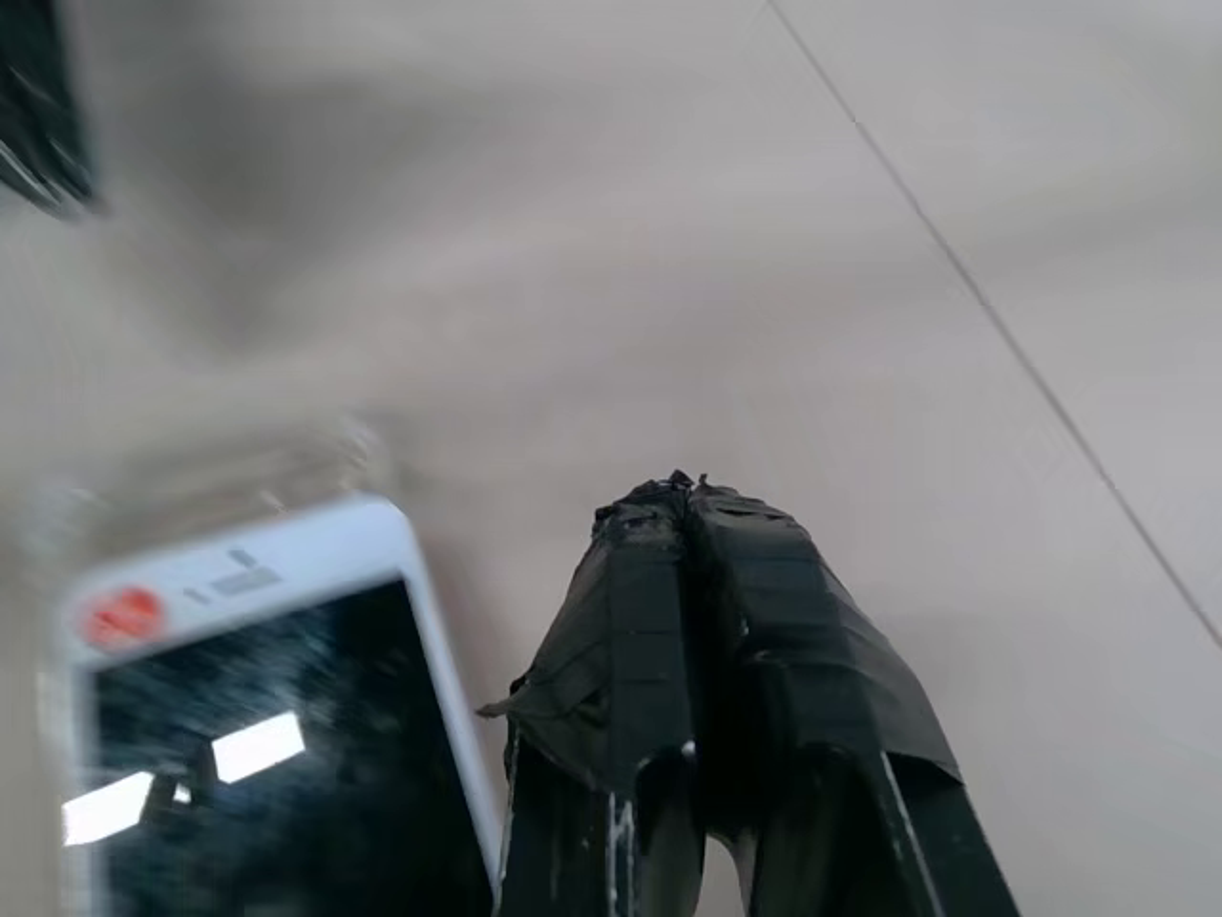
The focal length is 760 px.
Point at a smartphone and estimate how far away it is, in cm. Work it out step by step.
Pixel: (270, 707)
Edge pixels: (71, 707), (464, 707)
Apparent size = 464 − 71 = 393 px
True size ≈ 5.8 cm
Depth = focal length × true size / apparent size = 760 × 5.8 / 393 = 11.2 cm
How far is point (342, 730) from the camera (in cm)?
11.2
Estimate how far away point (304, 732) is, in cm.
11.1
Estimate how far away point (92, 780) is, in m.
0.106
